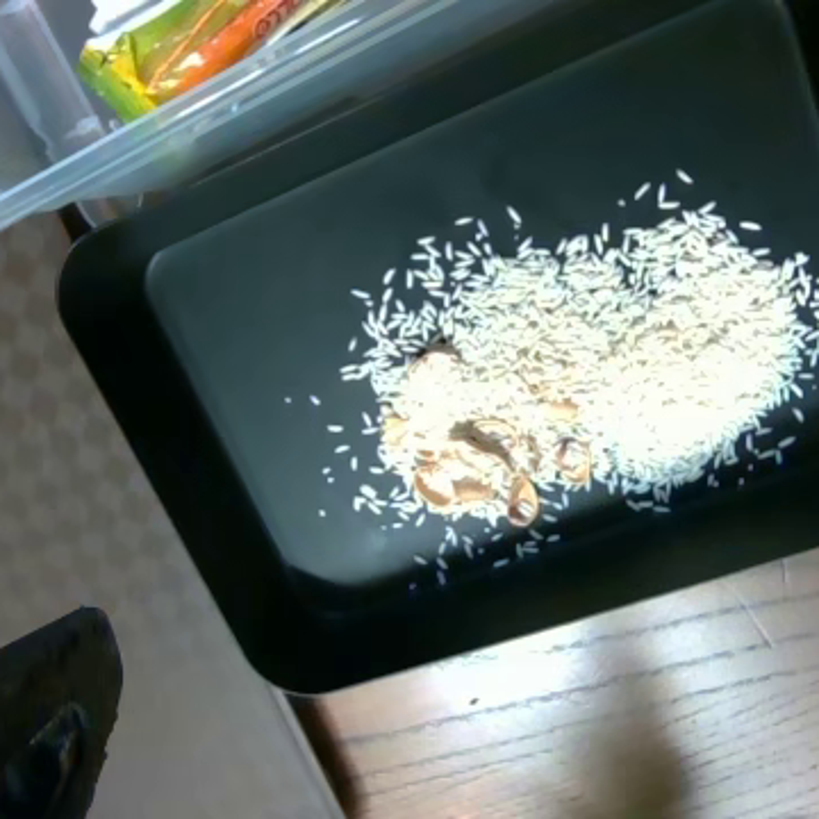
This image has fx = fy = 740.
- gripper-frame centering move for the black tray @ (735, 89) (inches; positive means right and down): (+3.4, -2.6)
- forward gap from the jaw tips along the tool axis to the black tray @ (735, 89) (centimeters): 19.3
